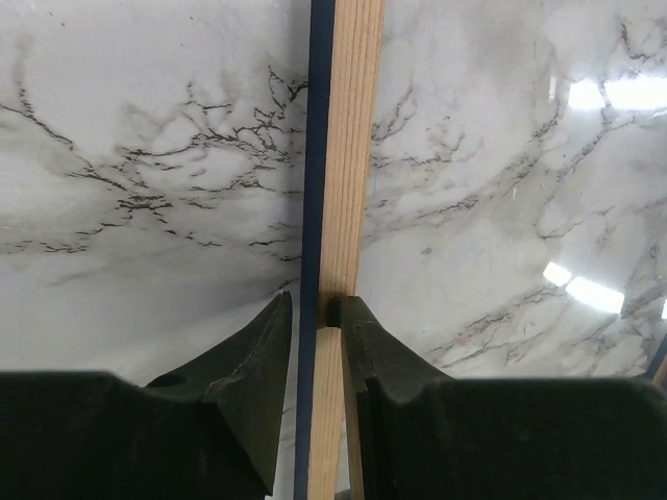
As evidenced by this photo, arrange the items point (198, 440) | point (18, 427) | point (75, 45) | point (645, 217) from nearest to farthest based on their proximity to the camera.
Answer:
point (18, 427)
point (198, 440)
point (75, 45)
point (645, 217)

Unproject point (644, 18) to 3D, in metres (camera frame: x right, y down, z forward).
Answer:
(0.135, -0.104, 0.178)

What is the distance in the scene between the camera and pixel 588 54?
0.569 ft

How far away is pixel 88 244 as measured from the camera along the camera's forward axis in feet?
0.410

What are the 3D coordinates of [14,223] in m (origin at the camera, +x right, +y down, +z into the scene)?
(-0.092, -0.009, 0.115)

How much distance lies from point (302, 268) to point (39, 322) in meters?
0.089

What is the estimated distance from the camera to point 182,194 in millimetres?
130

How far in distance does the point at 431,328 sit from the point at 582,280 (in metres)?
0.109

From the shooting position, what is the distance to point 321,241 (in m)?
0.138

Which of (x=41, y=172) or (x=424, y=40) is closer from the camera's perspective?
(x=41, y=172)

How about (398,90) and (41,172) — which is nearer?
(41,172)

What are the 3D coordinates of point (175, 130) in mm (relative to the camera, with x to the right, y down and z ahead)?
(-48, -37, 122)

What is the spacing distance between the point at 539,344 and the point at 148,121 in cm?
24.7

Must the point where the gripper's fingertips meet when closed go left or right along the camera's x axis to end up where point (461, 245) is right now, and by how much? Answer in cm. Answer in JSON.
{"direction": "right", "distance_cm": 6.5}

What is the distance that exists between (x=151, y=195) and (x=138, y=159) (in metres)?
0.011

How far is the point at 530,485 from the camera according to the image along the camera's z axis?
0.029 meters

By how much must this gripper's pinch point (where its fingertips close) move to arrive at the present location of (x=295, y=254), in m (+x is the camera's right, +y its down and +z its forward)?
(-0.009, -0.019, 0.007)

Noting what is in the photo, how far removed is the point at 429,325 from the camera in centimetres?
20.5

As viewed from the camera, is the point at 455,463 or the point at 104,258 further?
the point at 104,258

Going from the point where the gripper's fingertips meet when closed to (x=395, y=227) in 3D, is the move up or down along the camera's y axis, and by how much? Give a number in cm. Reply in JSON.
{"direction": "up", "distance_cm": 3.0}

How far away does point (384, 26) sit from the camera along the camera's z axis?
5.26 inches

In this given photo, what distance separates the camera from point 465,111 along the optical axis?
16.0 centimetres

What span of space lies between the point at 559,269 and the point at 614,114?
0.084 m

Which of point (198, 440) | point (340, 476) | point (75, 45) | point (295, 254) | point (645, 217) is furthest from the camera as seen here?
point (645, 217)

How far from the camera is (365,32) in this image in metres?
0.121

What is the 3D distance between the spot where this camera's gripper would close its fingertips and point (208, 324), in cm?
4.3

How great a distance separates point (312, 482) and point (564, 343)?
188 mm
